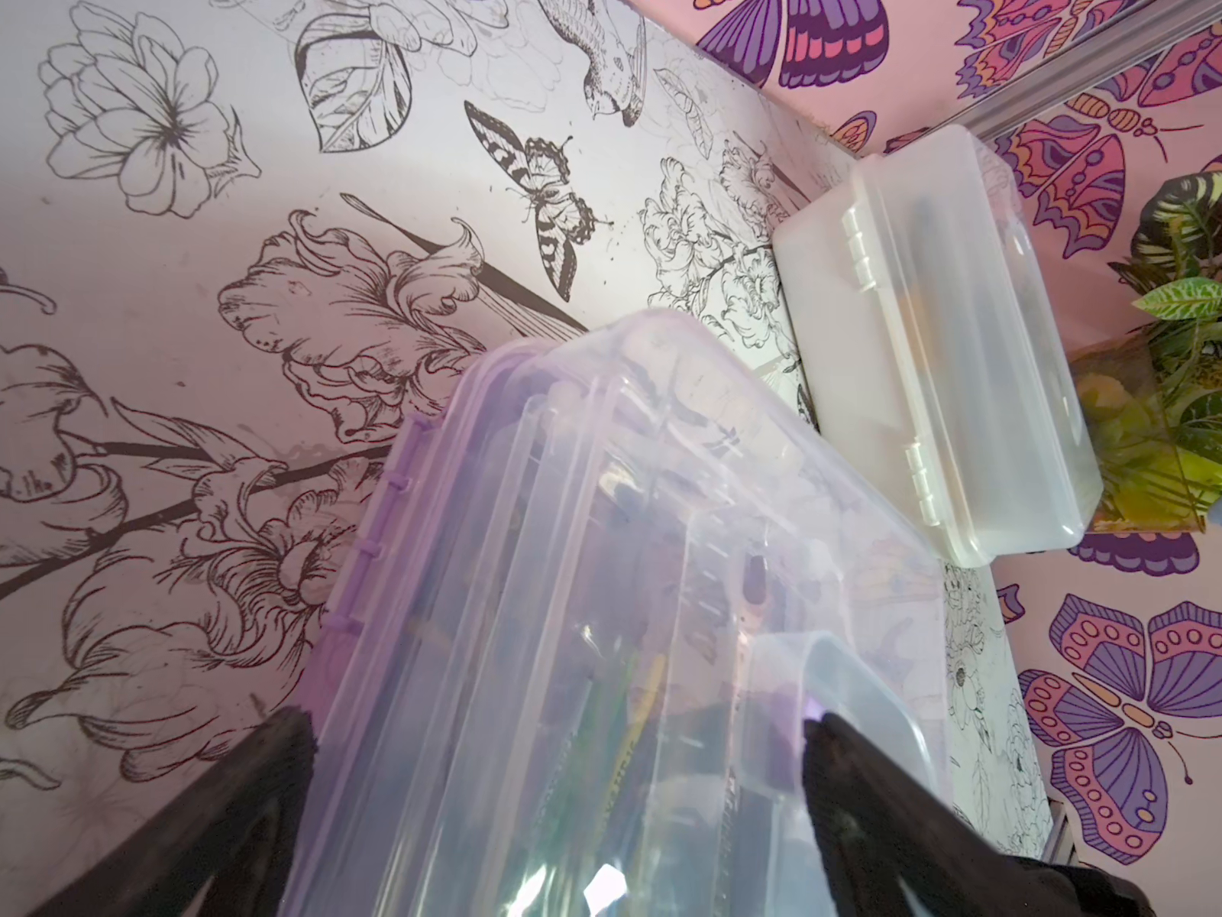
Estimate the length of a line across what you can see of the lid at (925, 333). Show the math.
Actual size ≈ 25.6 cm
Edge pixels: (874, 157), (991, 559)
Apparent size = √((991 - 874)² + (559 - 157)²) = 419 px
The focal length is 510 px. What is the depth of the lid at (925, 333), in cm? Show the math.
Depth = focal length · actual size / apparent size = 510 · 25.6 / 419 = 31.2 cm
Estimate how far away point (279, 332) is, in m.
0.18
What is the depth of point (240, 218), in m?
0.17
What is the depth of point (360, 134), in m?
0.21
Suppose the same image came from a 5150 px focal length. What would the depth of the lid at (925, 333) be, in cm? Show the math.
Depth = focal length · actual size / apparent size = 5150 · 25.6 / 419 = 314.7 cm
